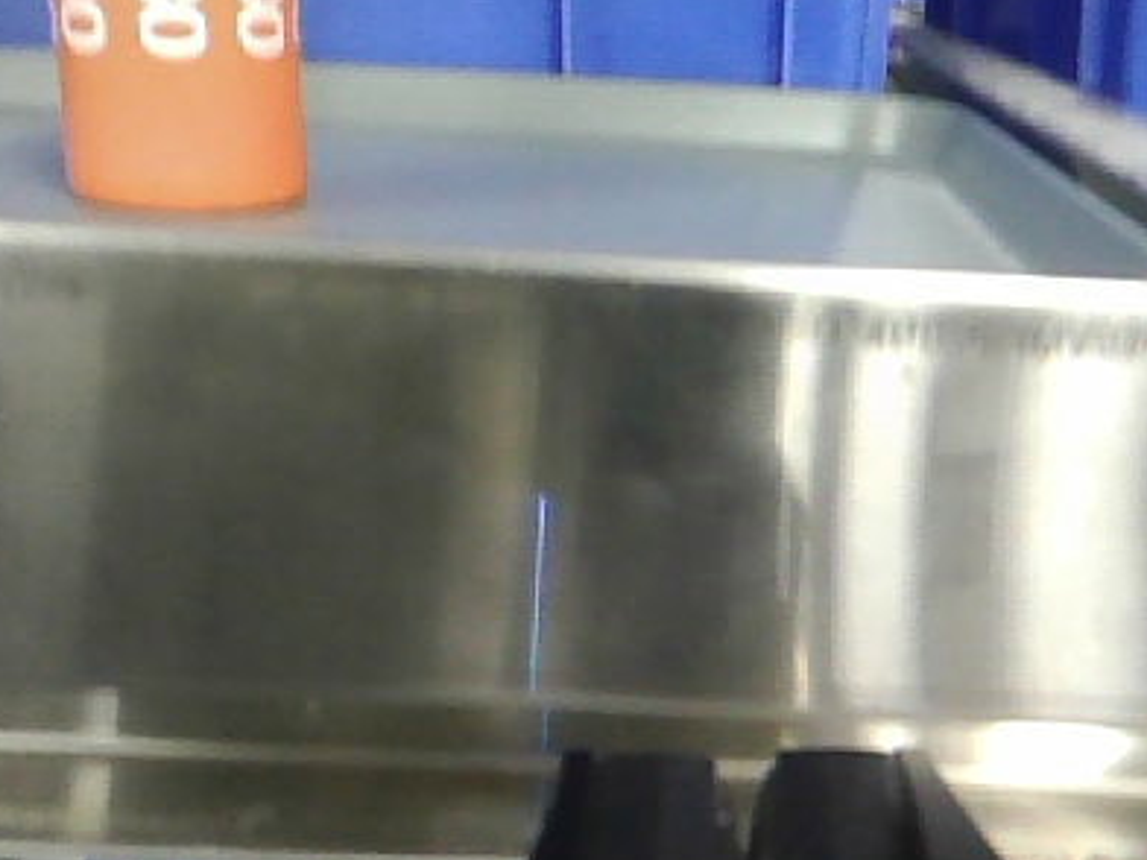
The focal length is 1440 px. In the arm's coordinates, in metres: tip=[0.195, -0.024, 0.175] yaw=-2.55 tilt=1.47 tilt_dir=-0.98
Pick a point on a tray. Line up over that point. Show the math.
Tray: at (671, 504)
Spot straight below the gripper: (729, 816)
Error right in the image ≈ -0.007 m
Error up in the image ≈ 0.092 m
Image right, in the arm's axes = (cos(yaw), sin(yaw)) = (cos(-2.55), sin(-2.55)) = (-0.830, -0.558)
Image up, in the arm's axes = (-sin(yaw), cos(yaw)) = (0.558, -0.830)
Move = error right · image right + error up · image up = -0.007 · (-0.830, -0.558) + 0.092 · (0.558, -0.830) = (0.057, -0.072) m
New position = tip + move = (0.195, -0.024) + (0.057, -0.072) = (0.252, -0.096) m
Distance to move = √(0.057² + (-0.072)²) = 0.092 m
Lined up already (within 0.02 m)? 0.092 ≥ 0.02, so no
